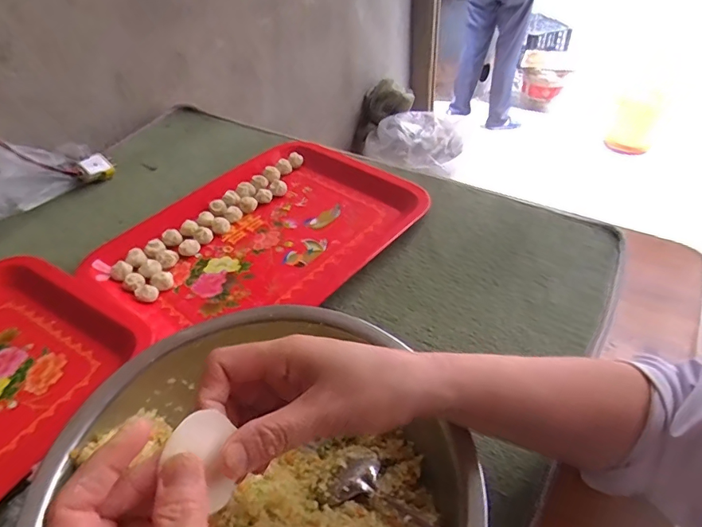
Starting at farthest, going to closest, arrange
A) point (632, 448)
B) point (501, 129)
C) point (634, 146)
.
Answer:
point (501, 129) → point (634, 146) → point (632, 448)

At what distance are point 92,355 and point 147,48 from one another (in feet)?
1.913

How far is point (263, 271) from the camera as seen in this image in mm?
539

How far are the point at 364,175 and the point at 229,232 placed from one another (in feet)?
0.646

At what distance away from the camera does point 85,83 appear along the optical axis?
2.382 ft

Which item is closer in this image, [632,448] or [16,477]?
[632,448]

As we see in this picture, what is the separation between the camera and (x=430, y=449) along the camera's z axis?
0.345m

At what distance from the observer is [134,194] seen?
0.672 metres

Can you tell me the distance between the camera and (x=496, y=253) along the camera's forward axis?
1.764 feet

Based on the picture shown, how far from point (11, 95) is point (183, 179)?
24.7cm

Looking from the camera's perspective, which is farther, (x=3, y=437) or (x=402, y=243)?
(x=402, y=243)

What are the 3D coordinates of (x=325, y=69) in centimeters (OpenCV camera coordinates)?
(-7.2, -53.9, 129.4)

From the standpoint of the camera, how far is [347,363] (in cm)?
25.0

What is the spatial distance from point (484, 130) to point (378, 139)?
154.3 centimetres

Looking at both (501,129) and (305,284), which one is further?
(501,129)

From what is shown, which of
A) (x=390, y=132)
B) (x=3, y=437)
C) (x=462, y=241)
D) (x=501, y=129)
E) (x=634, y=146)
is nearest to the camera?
(x=3, y=437)

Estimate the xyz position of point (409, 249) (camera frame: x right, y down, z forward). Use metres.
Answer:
(0.069, -0.016, 0.551)

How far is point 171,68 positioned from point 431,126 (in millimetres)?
771

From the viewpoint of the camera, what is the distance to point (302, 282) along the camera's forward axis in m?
0.525

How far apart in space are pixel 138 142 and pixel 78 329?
1.292 ft

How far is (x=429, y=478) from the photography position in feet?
1.120

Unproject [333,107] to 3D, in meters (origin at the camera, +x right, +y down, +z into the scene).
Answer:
(-0.052, -0.456, 1.356)

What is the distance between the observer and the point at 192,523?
19.4cm
